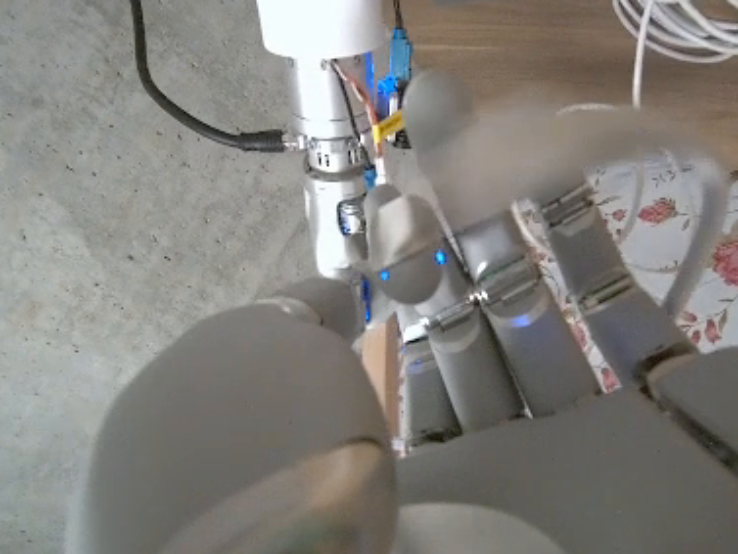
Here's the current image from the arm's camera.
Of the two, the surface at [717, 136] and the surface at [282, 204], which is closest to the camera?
Between the surface at [282, 204] and the surface at [717, 136], the nearer to the camera turns out to be the surface at [717, 136].
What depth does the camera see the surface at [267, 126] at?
The surface at [267, 126] has a depth from the camera of 81.8 centimeters.
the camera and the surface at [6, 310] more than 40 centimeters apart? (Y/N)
Y
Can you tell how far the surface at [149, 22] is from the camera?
From where the picture was taken, the surface at [149, 22] is about 71.4 centimeters away.
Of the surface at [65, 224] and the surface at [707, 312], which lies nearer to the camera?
Out of the surface at [65, 224] and the surface at [707, 312], closest to the camera is the surface at [707, 312].
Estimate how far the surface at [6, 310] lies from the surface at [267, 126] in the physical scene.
The vector from the surface at [267, 126] to the surface at [6, 310] has a length of 49.6 centimeters.
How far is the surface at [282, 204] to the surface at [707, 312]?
distance from the surface at [282, 204] to the surface at [707, 312] is roughly 70.3 centimeters
